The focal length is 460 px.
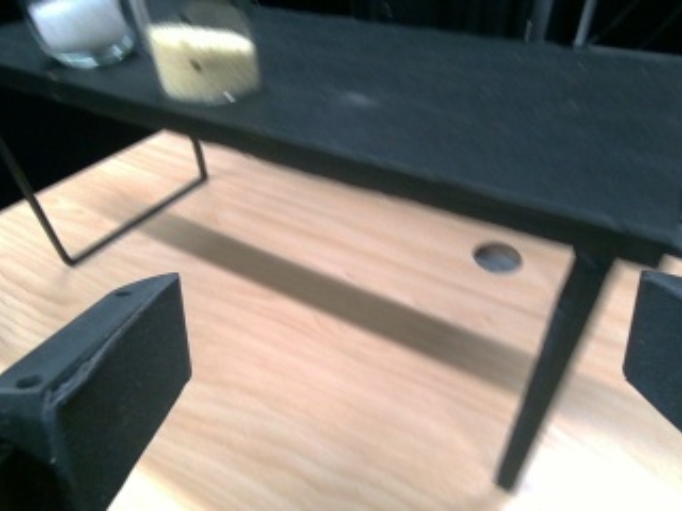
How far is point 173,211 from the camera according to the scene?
55.9 centimetres

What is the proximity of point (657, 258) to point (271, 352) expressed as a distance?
0.300 metres

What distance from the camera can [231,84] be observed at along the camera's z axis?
0.253m

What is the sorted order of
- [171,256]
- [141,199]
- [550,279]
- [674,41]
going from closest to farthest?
[550,279] < [171,256] < [141,199] < [674,41]

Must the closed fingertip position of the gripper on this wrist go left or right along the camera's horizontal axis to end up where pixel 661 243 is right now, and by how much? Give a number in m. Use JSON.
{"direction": "right", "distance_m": 0.092}

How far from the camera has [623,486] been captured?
0.287m

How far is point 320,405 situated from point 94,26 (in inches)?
11.68

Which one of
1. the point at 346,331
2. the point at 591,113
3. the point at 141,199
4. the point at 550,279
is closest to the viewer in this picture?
the point at 591,113

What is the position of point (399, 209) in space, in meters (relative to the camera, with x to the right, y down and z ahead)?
(0.069, -0.053, 0.540)

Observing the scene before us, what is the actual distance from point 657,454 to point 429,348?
17.2 cm

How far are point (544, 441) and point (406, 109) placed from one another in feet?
0.800

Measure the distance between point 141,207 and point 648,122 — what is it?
52.5 centimetres

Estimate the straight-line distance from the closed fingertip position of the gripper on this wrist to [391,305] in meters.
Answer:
0.315

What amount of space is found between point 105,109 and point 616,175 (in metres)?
0.281

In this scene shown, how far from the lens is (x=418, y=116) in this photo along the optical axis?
0.227m

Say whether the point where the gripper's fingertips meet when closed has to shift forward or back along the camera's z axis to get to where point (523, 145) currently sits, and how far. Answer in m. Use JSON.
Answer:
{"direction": "forward", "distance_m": 0.086}

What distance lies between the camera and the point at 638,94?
23.7cm

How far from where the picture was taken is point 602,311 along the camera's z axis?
40.1cm

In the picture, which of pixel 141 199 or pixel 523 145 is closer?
pixel 523 145

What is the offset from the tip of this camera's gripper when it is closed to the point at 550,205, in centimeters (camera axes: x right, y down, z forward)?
(6.2, -2.5, 5.2)

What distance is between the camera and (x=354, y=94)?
0.251 m

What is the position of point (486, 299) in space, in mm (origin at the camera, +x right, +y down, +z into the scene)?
(135, 40, 422)

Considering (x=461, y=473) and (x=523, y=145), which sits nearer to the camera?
(x=523, y=145)

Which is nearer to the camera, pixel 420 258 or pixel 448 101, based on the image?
pixel 448 101

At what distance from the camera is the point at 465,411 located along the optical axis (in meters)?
0.336

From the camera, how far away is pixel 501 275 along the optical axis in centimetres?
44.4

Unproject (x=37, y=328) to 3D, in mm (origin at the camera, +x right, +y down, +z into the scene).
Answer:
(-270, 66, 423)
